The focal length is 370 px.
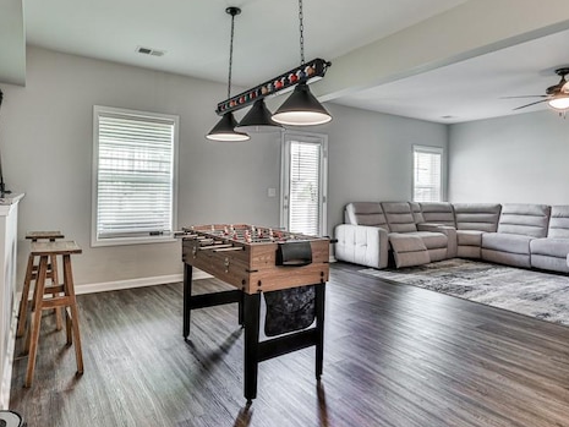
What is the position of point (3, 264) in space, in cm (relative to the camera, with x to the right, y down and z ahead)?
(-149, 27, 184)

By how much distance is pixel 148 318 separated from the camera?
3461mm

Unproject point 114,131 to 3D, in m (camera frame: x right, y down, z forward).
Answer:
(-2.10, -1.01, 4.34)

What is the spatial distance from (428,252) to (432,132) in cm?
304

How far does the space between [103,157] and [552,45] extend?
508cm

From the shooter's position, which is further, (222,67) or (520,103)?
(520,103)

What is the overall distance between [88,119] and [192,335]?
284 centimetres

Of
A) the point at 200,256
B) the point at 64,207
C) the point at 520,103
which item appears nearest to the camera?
the point at 200,256

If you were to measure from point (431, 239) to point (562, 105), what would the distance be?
2.72 metres

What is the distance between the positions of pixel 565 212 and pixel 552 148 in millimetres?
1287

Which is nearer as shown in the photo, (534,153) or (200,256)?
(200,256)

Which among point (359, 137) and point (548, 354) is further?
point (359, 137)

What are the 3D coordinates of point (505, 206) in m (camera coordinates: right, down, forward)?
(4.11, -0.15, 7.34)

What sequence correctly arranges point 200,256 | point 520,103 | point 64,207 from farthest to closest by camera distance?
1. point 520,103
2. point 64,207
3. point 200,256

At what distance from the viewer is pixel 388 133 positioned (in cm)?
745

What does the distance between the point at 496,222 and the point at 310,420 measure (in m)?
6.61

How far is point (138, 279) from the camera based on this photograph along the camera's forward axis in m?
4.56

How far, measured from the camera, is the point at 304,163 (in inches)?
246

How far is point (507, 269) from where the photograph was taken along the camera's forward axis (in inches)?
249

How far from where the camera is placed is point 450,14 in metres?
3.20

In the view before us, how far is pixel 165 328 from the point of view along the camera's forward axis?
3.24m

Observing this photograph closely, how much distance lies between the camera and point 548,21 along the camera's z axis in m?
2.62

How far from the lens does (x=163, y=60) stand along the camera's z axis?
427 cm
